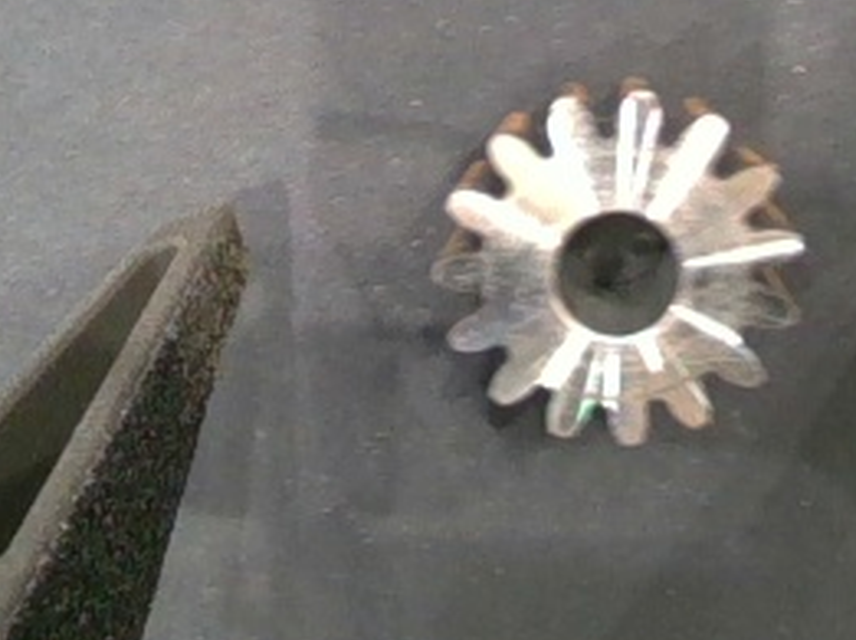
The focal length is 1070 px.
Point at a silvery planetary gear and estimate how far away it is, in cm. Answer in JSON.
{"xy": [595, 310], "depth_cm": 12.5}
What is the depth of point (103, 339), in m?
0.100
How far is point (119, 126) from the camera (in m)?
0.148
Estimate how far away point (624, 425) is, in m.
0.128
